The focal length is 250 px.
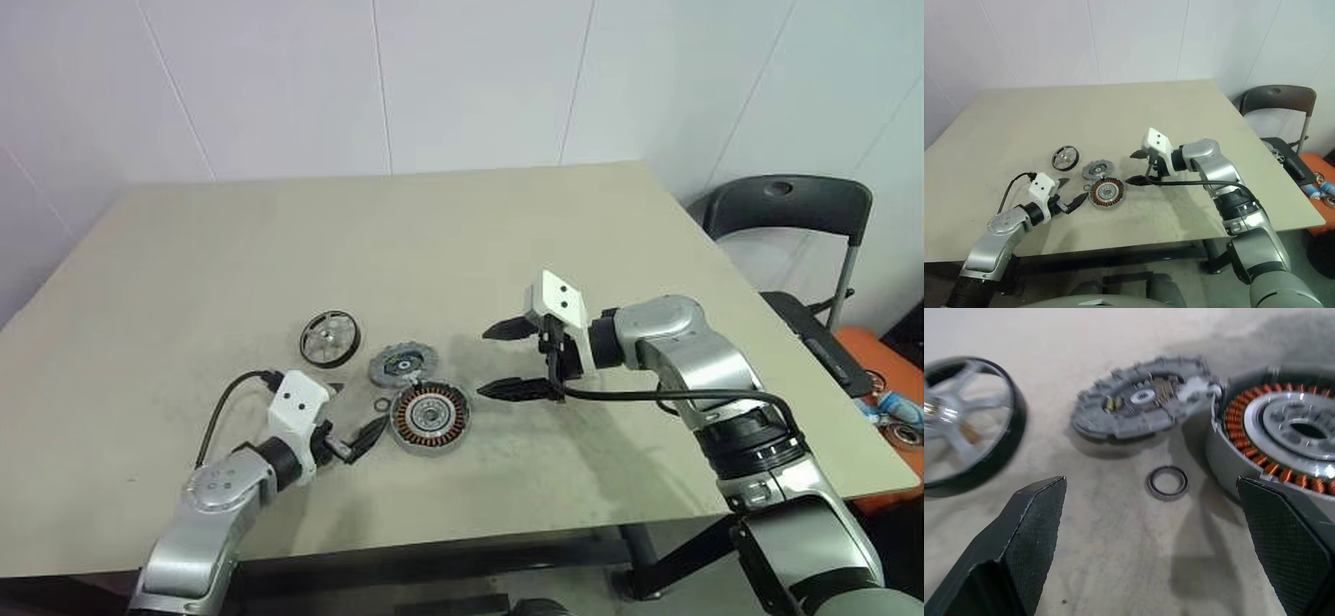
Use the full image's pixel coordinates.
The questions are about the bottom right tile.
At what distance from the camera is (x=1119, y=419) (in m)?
0.148

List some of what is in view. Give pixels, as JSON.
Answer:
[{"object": "small black O-ring", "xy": [1168, 483]}]

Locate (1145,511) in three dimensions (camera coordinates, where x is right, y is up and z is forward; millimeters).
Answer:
(8, -23, 123)

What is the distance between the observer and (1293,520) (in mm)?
67

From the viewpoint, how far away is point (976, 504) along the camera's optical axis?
134 millimetres

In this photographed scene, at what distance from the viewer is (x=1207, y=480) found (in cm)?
13.1

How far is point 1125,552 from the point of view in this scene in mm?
111

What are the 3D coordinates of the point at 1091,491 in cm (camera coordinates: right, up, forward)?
(-2.0, -1.5, 13.3)

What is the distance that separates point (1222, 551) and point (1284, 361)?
6.84 inches

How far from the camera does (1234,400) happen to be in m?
0.143

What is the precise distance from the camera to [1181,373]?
0.554ft

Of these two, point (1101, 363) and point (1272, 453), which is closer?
point (1272, 453)

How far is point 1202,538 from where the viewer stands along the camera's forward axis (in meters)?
0.112

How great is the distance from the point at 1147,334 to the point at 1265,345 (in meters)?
0.109

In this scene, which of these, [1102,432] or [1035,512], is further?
[1102,432]

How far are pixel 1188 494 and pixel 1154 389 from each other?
0.256ft

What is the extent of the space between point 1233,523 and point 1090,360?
181 mm
